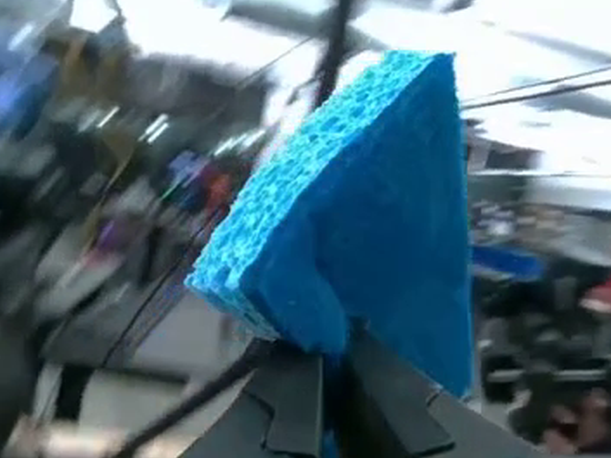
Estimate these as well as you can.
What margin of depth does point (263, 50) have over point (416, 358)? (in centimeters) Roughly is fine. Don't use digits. Three hundred ninety-two centimetres.
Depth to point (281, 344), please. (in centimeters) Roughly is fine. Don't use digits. Nine centimetres.
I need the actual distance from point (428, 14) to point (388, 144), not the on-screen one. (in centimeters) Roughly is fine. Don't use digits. Three hundred seventy-one centimetres.
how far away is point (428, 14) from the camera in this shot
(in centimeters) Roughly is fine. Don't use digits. Three hundred fifty centimetres.
